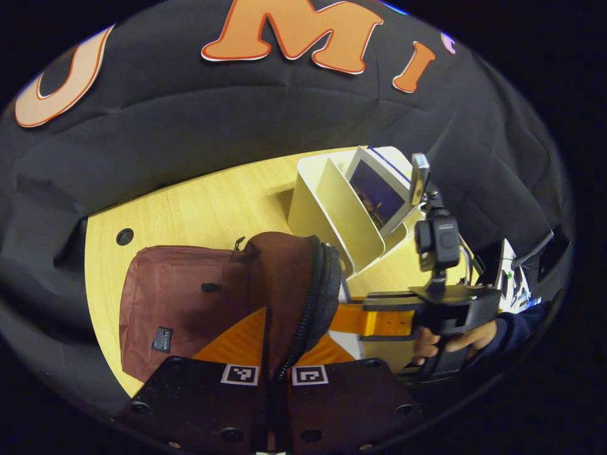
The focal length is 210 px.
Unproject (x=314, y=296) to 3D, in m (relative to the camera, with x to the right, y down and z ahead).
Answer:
(0.007, 0.045, 0.110)

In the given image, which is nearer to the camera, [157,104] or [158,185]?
[157,104]

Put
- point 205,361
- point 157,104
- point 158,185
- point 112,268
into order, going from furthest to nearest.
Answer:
1. point 158,185
2. point 112,268
3. point 157,104
4. point 205,361

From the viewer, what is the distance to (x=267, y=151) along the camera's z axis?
0.57m

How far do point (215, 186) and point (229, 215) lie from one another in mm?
125

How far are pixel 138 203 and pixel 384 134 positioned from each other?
84.6 centimetres

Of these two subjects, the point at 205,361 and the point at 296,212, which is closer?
the point at 205,361

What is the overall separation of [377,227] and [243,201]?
340 millimetres

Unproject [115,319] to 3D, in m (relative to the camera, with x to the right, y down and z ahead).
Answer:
(-0.408, 0.239, 0.256)

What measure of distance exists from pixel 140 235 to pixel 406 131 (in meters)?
0.96

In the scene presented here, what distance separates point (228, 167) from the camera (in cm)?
56.0

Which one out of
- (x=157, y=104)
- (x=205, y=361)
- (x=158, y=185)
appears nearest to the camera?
(x=205, y=361)

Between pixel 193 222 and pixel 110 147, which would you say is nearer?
pixel 110 147

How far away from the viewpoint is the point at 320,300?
108 millimetres

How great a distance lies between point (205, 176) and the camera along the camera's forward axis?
53.5 cm

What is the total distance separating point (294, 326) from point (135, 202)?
0.60m

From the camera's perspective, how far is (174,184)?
0.49m

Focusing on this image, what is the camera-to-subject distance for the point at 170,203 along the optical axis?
460 millimetres

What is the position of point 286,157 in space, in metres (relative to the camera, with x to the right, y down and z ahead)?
(-0.051, -0.274, 0.660)

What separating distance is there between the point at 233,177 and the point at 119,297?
49.3 centimetres

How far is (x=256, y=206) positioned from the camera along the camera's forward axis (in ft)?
1.69

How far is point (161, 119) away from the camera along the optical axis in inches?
10.26

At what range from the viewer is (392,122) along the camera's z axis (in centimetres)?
55.5
